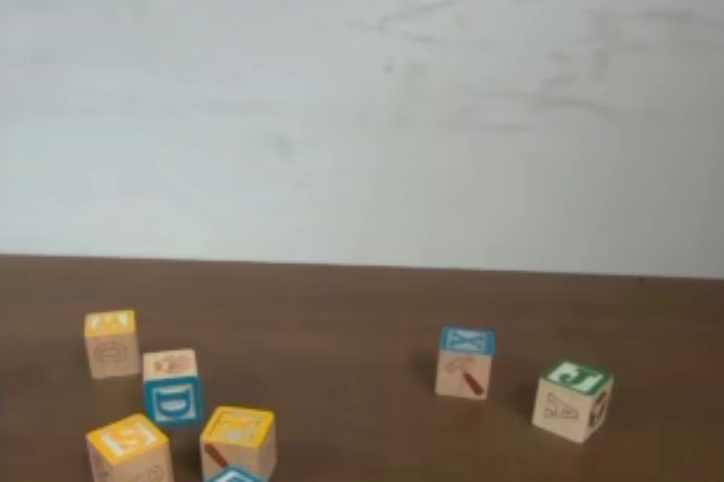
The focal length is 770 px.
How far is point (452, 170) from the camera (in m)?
0.582
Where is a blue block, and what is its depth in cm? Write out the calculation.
Location: (175, 393)
Endpoints: (144, 404), (200, 399)
Size in the image = sqrt((200 - 144)**2 + (404 - 399)**2) = 56 px
True size ~ 3.1 cm
Distance = focal length * true size / size in the image = 770 * 3.1 / 56 = 42.6 cm
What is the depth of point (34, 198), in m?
0.629
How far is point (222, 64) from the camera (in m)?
0.562
